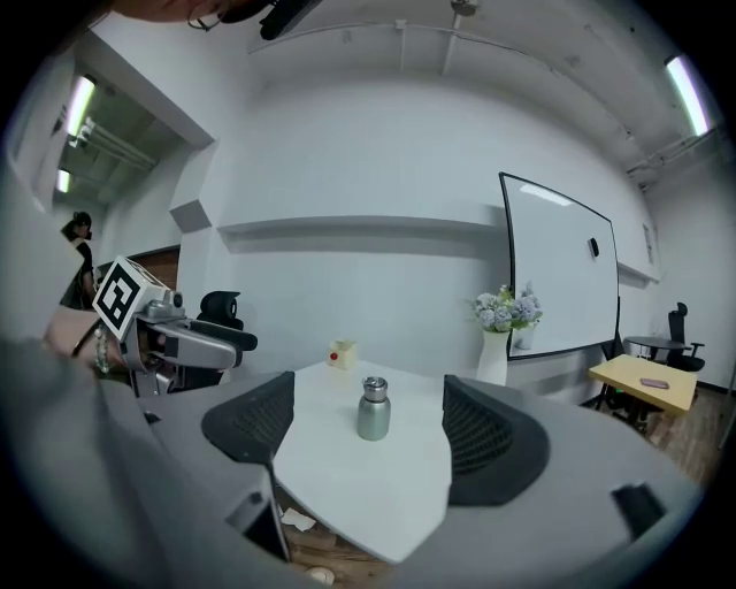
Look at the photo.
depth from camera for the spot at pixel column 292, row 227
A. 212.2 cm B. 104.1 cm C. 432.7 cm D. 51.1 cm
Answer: B
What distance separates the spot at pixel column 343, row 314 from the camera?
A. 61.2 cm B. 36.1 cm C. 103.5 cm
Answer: C
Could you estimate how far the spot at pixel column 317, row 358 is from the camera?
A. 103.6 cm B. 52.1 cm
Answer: A
